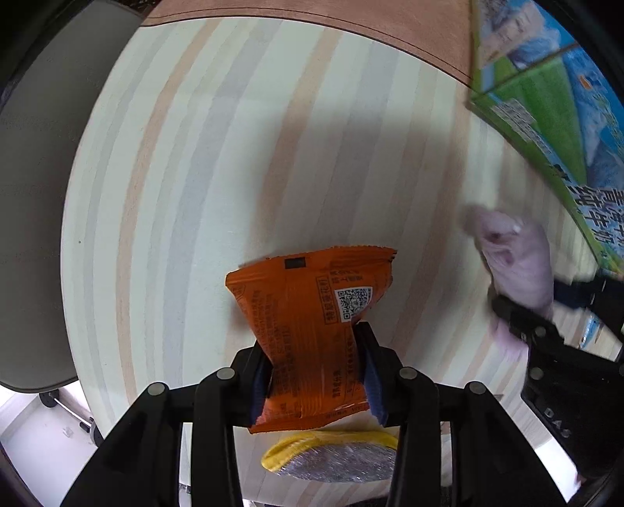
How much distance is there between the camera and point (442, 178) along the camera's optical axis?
0.110m

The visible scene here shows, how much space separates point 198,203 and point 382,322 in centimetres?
11.1

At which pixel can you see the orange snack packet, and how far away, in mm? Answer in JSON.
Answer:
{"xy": [312, 339], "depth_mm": 90}

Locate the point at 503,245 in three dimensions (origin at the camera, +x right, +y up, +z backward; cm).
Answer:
(11.5, 0.9, -11.1)

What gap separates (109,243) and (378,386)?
0.148 meters

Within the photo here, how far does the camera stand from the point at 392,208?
0.111 metres

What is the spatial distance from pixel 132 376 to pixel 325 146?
186 mm

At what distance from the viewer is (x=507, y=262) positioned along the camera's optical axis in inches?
4.44

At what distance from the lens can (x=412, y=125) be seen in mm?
102

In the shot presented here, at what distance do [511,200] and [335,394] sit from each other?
15.3 cm

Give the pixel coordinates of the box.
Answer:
(546, 109)

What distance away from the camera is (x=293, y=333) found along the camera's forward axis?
0.089 meters

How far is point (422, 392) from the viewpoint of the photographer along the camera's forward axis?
61mm

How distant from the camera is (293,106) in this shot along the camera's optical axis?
0.315 feet

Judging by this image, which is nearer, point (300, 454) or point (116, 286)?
point (116, 286)

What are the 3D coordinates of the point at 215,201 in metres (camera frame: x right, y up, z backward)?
(-0.044, 0.028, -0.102)

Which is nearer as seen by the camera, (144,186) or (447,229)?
(144,186)

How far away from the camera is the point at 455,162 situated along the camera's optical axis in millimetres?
108

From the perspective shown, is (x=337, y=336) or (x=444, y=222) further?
(x=444, y=222)
